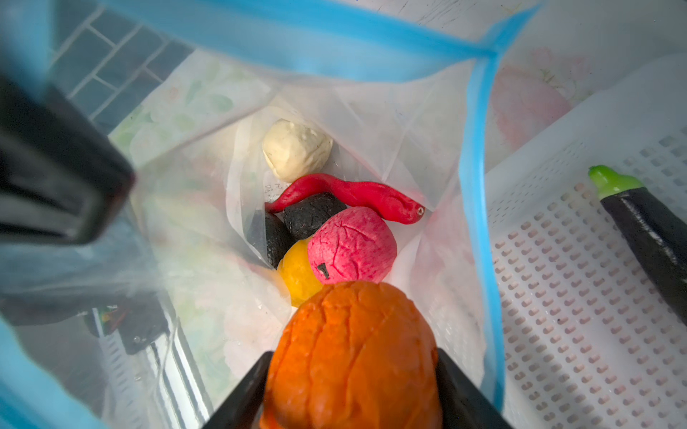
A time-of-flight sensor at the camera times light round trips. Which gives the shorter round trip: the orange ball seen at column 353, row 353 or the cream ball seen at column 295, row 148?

the orange ball

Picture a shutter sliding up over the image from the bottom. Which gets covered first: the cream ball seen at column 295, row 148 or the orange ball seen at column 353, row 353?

the orange ball

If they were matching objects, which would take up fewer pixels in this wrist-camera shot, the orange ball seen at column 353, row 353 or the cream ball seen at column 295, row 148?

the cream ball

